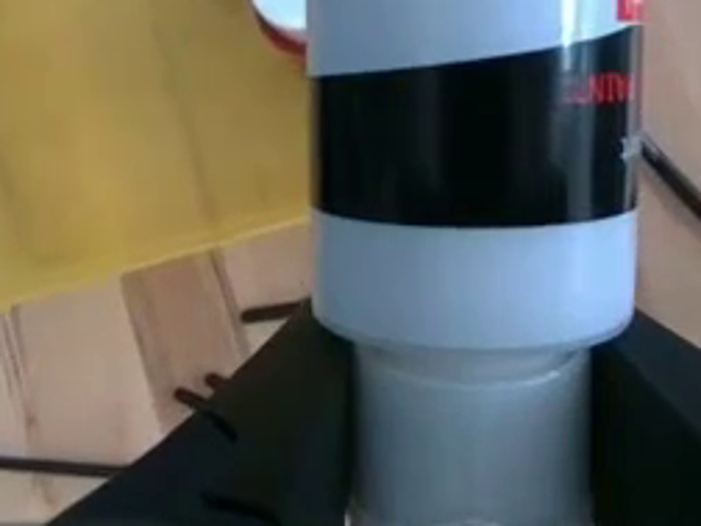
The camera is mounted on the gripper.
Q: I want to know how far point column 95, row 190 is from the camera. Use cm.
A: 34.5 centimetres
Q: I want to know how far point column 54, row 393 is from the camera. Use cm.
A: 35.3 centimetres
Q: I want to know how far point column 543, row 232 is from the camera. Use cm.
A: 8.0 centimetres
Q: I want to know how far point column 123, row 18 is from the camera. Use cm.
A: 34.0 centimetres
